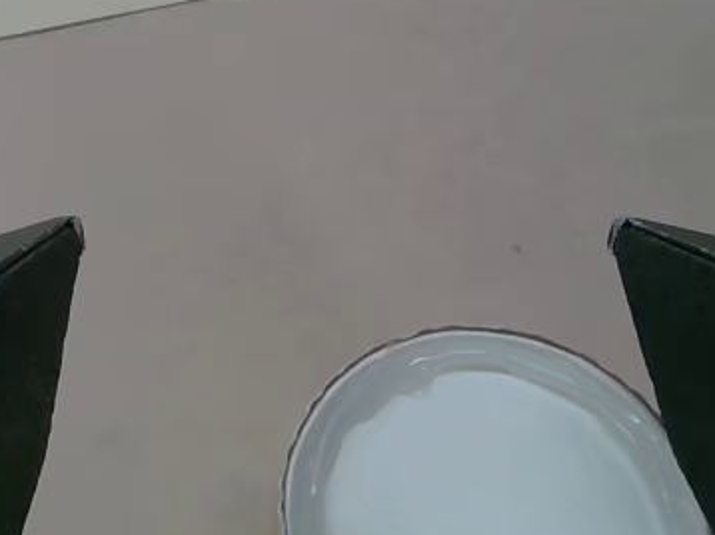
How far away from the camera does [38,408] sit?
3.28 inches

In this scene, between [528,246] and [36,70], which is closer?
[528,246]

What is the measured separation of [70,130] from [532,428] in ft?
0.681

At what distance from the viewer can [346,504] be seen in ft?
0.376

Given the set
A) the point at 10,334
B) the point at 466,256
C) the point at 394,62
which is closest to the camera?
the point at 10,334

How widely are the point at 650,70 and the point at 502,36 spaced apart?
53mm

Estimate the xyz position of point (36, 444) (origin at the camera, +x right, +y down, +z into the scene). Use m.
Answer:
(-0.034, 0.019, 0.083)

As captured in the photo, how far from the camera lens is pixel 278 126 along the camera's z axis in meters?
0.259

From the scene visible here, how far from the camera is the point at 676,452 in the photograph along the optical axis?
0.098m

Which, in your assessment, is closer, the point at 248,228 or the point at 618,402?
the point at 618,402

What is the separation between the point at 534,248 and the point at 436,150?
0.048 m

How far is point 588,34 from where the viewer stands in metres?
0.295

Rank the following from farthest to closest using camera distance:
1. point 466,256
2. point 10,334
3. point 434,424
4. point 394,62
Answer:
point 394,62 > point 466,256 > point 434,424 > point 10,334

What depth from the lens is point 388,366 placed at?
0.125 meters

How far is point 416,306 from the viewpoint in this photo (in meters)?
0.209

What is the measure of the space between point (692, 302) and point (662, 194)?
0.512ft

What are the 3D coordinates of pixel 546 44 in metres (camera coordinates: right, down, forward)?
(0.069, -0.082, 0.290)

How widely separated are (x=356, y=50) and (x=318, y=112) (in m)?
0.040

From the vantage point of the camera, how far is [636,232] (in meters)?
0.103

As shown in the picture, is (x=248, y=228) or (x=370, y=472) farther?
(x=248, y=228)

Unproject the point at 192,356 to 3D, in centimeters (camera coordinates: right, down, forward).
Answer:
(-4.1, 2.2, 19.6)

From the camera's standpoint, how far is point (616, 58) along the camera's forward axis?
0.930 ft

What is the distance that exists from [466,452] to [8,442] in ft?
0.193
